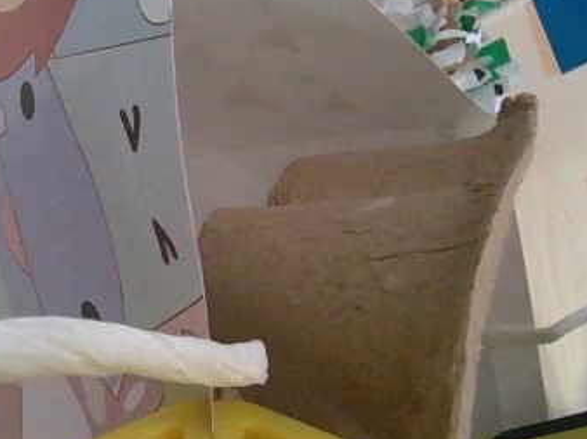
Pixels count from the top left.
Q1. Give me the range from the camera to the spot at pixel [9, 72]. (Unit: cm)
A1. Approximately 11.6 centimetres.

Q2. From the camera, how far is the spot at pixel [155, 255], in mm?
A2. The spot at pixel [155, 255] sits about 99 millimetres away.

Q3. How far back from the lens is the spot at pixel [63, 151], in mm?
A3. 109 millimetres or so.

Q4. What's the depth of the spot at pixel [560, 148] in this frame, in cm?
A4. Estimated at 78.8 centimetres.

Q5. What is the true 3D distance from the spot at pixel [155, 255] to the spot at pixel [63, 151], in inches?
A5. The distance is about 1.0 inches.

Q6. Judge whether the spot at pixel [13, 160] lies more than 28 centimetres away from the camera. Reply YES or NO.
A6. NO.

